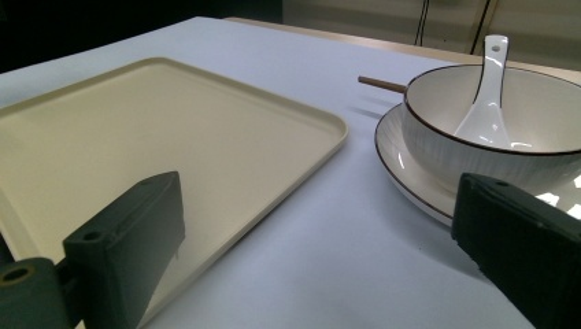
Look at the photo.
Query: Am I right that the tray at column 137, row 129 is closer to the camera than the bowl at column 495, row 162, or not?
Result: no
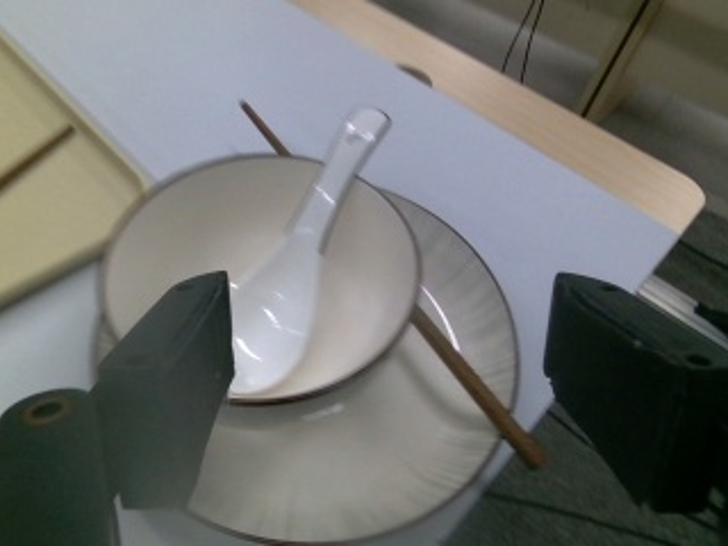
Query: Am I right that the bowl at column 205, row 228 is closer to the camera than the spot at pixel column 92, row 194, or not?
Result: yes
